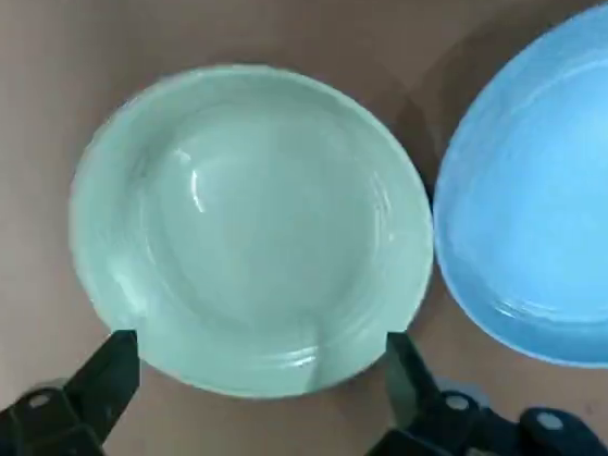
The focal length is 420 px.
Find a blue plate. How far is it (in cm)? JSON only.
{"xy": [546, 206], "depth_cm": 24.4}
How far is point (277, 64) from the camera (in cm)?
23.4
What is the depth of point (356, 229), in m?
0.260
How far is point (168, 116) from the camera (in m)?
0.225
